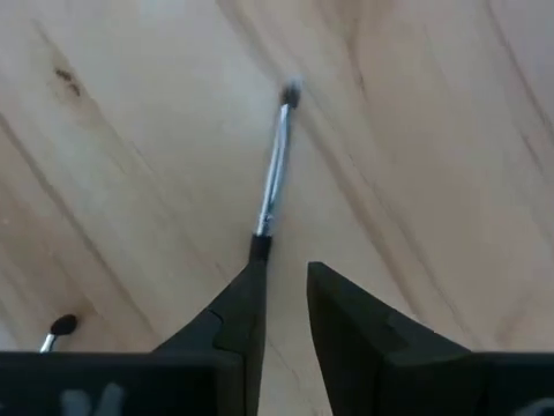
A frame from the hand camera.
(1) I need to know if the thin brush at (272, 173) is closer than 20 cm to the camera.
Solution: yes
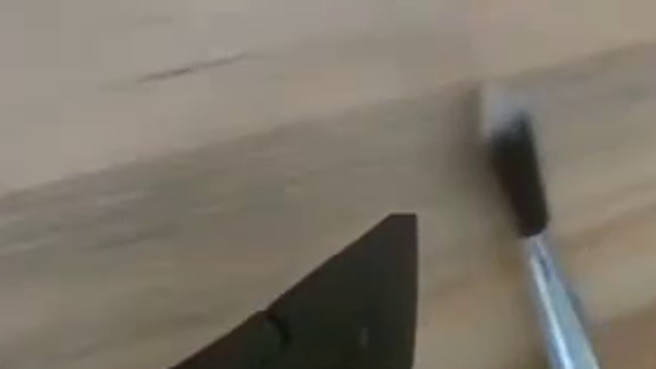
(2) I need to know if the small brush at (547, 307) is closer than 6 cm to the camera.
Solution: no
